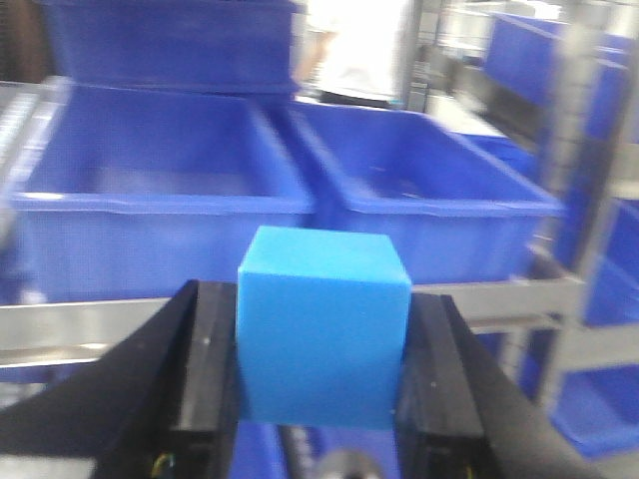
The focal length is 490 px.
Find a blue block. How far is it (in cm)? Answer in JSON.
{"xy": [321, 323], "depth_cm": 10.1}
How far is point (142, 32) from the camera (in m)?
0.889
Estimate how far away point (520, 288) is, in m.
0.838
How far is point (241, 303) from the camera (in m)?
0.101
